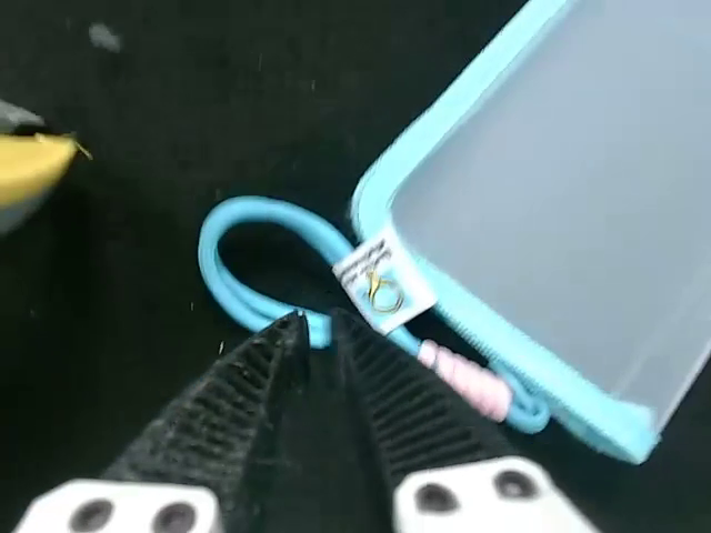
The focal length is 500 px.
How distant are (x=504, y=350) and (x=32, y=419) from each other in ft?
0.530

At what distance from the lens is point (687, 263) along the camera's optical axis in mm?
203

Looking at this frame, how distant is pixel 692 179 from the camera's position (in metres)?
0.212

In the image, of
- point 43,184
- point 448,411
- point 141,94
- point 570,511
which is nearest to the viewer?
point 570,511

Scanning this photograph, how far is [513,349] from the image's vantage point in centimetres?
17.3

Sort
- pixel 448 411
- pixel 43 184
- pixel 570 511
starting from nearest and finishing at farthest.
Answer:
pixel 570 511 < pixel 448 411 < pixel 43 184

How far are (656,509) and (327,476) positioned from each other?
11.8 centimetres

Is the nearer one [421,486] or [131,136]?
[421,486]

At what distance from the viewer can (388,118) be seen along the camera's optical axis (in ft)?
0.681

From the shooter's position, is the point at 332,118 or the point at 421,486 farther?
the point at 332,118

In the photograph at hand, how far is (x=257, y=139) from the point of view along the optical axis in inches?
7.91

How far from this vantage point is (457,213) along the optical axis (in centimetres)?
20.0

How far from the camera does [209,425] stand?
0.301 ft

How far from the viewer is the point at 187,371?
0.583 feet

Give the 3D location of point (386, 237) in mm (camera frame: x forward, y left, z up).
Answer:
(173, -13, 9)

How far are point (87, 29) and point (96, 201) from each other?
0.076 meters

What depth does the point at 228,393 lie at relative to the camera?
10.1cm

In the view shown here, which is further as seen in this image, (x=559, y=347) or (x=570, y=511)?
(x=559, y=347)

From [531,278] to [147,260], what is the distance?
0.478 feet

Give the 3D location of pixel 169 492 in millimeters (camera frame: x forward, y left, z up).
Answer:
(74, 26, -34)

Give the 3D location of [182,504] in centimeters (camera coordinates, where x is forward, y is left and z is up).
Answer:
(7.2, 2.4, -3.4)

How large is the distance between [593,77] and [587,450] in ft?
0.508

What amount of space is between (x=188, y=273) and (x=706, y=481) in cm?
20.5
